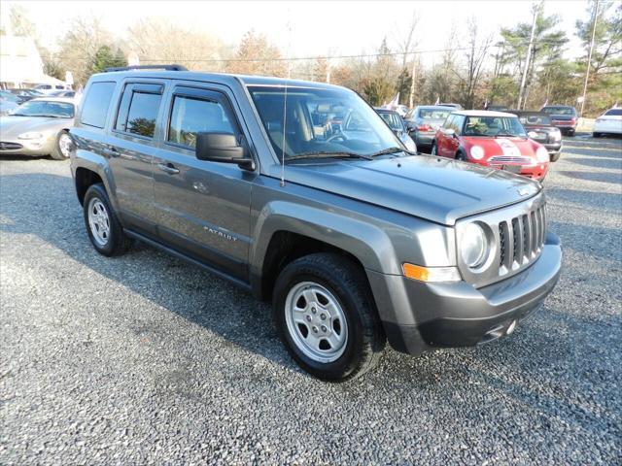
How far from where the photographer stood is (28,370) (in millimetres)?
2852

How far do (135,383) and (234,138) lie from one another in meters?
1.67

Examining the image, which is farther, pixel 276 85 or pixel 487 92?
pixel 487 92

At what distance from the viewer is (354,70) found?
53688 mm

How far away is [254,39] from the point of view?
167 ft

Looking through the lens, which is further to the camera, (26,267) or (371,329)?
(26,267)

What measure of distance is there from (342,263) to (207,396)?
1148 mm

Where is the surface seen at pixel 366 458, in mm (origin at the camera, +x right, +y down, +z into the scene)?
(285, 1152, 2230)

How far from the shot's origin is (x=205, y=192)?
10.7ft

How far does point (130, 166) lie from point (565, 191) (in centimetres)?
862

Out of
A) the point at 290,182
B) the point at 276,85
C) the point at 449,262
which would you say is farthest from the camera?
the point at 276,85

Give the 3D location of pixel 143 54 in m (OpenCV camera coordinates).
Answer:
(-19.87, -21.13, 51.84)

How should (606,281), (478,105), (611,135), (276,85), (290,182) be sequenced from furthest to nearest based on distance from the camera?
(478,105), (611,135), (606,281), (276,85), (290,182)

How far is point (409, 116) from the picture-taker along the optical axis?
657 inches

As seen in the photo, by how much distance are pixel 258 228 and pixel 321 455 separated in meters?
1.42

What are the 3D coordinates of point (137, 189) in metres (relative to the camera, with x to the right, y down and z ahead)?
(-1.60, -0.40, 4.02)

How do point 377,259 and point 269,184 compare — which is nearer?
point 377,259

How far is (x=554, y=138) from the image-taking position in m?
13.2

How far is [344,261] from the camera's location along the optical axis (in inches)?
103

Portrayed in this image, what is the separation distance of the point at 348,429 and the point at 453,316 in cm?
85

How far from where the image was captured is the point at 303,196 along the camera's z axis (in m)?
2.68

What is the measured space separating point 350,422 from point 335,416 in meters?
0.10

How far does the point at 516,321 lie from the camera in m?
2.58
